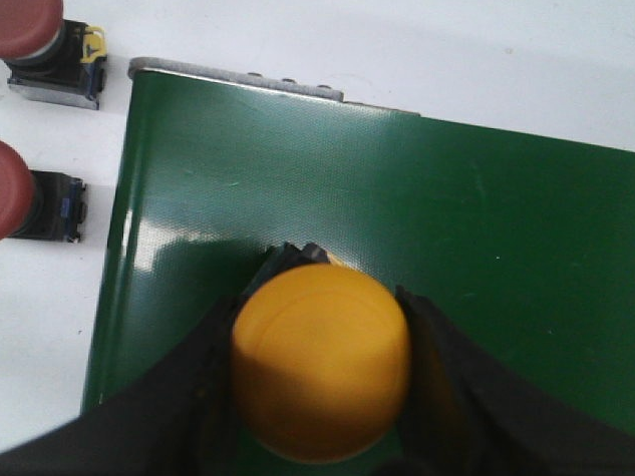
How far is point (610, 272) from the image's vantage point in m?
0.206

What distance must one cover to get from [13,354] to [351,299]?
0.194 metres

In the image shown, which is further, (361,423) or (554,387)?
(554,387)

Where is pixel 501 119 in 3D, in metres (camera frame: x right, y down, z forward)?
(0.105, -0.067, 0.279)

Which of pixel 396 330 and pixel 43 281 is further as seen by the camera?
pixel 43 281

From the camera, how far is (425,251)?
0.193 meters

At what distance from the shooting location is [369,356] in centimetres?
10.2

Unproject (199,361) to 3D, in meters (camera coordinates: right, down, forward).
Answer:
(-0.021, 0.022, 0.088)

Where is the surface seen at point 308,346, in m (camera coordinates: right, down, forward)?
(-0.002, 0.022, 0.100)

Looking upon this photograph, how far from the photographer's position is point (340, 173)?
0.189 meters

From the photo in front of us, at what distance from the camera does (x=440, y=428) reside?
9.1 centimetres

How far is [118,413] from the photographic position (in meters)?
0.072

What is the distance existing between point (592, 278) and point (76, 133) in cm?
24.1

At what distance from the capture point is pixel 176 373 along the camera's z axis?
0.276 ft

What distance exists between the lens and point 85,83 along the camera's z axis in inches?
8.47

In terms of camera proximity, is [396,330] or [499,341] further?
[499,341]

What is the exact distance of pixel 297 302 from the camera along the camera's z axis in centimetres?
10.4

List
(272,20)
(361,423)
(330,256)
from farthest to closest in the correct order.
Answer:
(272,20) → (330,256) → (361,423)

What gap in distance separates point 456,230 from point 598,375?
0.269 feet

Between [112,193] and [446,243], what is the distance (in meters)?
0.159

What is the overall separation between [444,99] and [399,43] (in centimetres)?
4.0

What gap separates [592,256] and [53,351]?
9.47 inches

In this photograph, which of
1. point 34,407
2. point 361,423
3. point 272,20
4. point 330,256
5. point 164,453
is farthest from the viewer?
point 272,20
